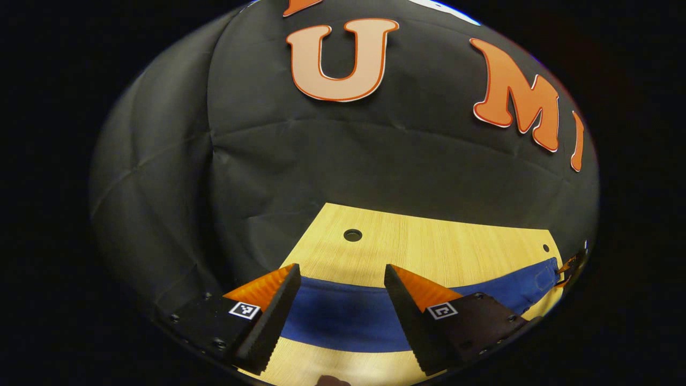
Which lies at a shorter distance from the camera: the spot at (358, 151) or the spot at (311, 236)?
The spot at (358, 151)
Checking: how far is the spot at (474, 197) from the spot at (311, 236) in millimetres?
536 mm
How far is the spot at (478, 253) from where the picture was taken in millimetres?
417 mm
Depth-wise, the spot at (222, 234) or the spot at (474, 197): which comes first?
The spot at (474, 197)
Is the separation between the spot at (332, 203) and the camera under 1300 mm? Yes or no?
Yes
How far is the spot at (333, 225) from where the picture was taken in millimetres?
531 mm
